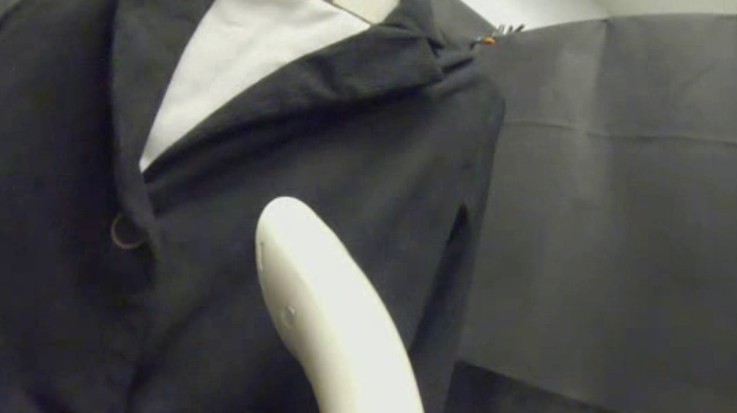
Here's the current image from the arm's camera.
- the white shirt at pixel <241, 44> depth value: 0.251 m
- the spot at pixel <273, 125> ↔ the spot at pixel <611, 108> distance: 0.488 m
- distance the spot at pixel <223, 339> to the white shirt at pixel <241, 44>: 0.200 m
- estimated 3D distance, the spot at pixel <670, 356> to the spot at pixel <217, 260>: 0.380 m
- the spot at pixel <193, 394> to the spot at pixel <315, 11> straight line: 0.279 m
